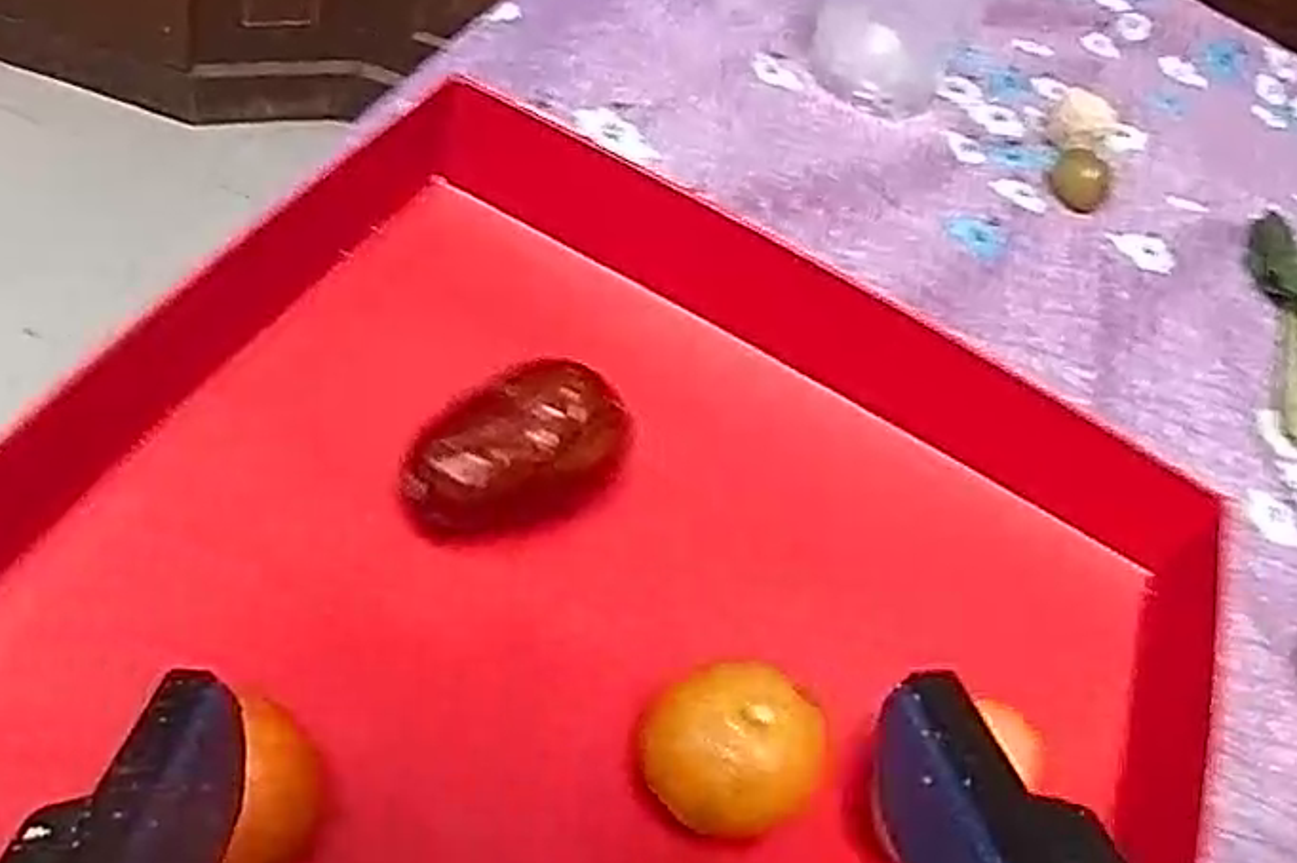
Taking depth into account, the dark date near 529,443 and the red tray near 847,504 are 9.1 centimetres apart.
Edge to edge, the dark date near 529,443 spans 3.0 centimetres.
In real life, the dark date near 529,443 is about 4.8 centimetres long.
